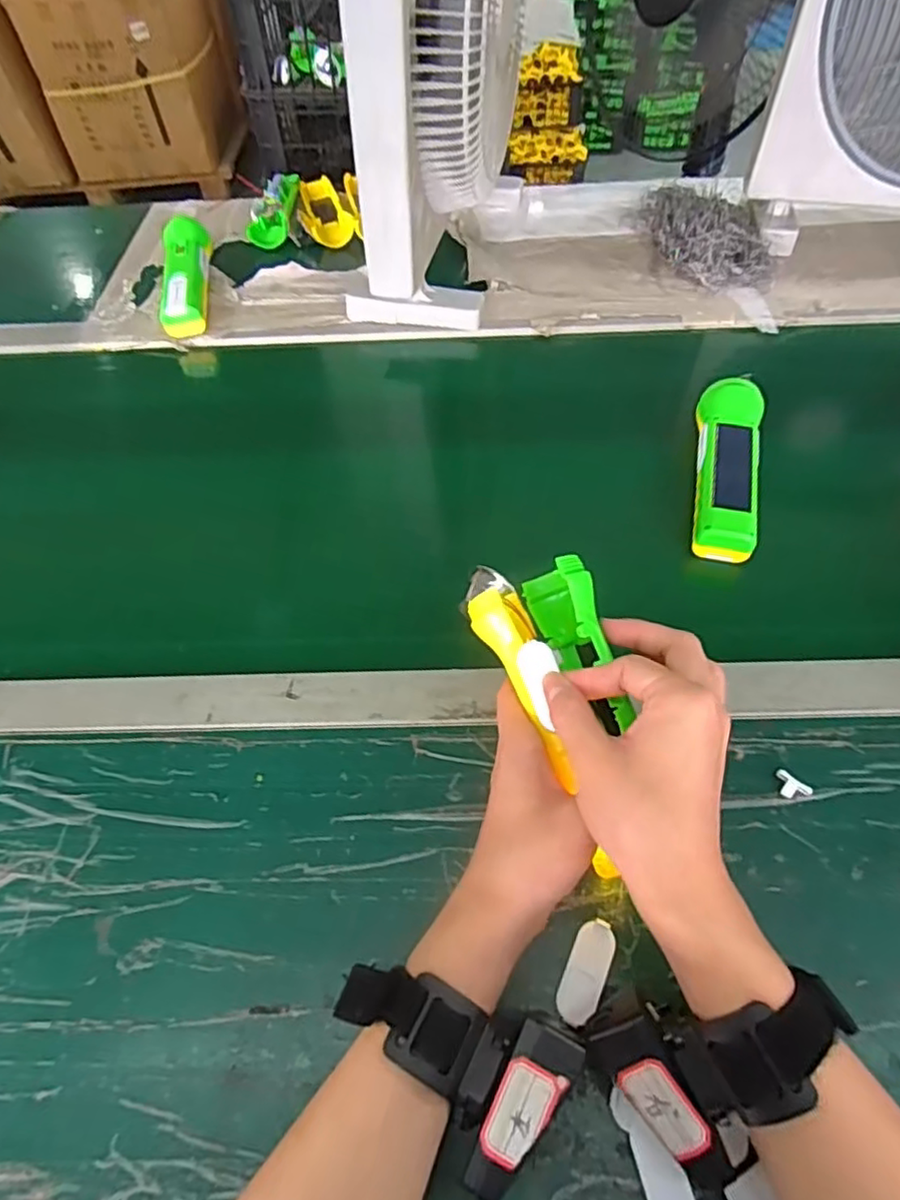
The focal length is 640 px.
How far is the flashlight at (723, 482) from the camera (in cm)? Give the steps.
Opposite edges: (731, 377), (722, 563)
Actual span: about 14.9 cm
Apparent span = sqrt((731 - 722)^2 + (563 - 377)^2) = 186 px
Distance = focal length * actual span / apparent span = 640 * 14.9 / 186 = 51.3 cm
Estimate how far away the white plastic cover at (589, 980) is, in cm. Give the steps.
Opposite edges: (605, 921), (567, 1025)
Actual span: about 5.8 cm
Apparent span = sqrt((605 - 567)^2 + (1025 - 921)^2) = 111 px
Distance = focal length * actual span / apparent span = 640 * 5.8 / 111 = 33.4 cm
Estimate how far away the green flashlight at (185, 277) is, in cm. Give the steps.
Opposite edges: (187, 215), (181, 340)
Actual span: about 14.0 cm
Apparent span = sqrt((187 - 181)^2 + (340 - 215)^2) = 125 px
Distance = focal length * actual span / apparent span = 640 * 14.0 / 125 = 71.7 cm
